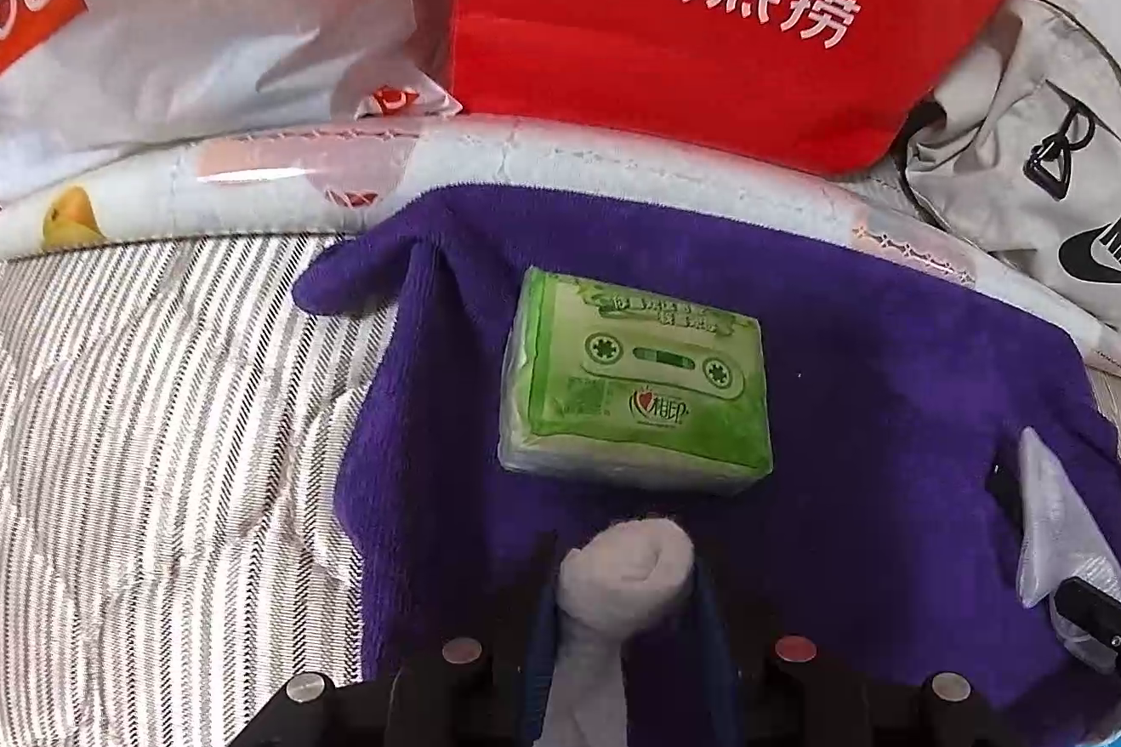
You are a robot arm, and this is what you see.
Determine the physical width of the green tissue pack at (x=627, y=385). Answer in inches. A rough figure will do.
3
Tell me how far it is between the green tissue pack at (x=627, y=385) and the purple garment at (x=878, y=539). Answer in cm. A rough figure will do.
11
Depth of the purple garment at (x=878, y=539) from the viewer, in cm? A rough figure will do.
17
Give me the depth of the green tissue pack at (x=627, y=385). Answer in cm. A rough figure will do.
13
